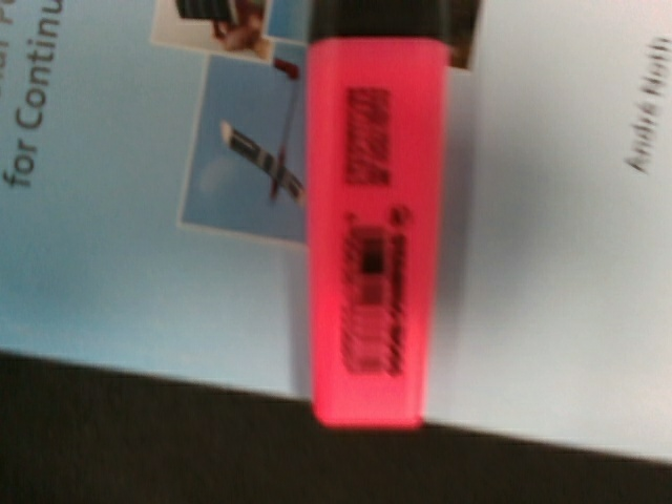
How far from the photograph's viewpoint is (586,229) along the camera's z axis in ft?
0.44

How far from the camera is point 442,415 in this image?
137 mm

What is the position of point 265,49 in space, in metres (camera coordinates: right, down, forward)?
(-0.015, -0.042, 0.132)

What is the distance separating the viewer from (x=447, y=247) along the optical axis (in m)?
0.13

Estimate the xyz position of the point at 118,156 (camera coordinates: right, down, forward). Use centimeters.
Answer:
(-4.6, -2.0, 13.3)

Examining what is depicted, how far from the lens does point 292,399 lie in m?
0.15

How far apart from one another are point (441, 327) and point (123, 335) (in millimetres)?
67

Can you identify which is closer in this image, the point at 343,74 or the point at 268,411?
the point at 343,74

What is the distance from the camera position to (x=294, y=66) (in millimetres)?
132

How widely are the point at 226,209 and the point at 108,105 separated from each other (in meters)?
0.03

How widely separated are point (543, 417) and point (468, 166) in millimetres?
56

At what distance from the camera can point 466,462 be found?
0.478ft

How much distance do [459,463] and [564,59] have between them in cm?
9.1

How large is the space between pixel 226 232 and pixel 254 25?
43 millimetres

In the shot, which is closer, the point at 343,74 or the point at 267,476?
the point at 343,74

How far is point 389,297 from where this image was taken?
121mm

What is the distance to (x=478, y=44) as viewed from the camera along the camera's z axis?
13.1 cm

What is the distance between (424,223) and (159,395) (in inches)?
2.90

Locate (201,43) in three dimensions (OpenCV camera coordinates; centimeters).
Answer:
(-2.8, -4.3, 13.2)

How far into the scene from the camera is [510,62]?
0.13 m
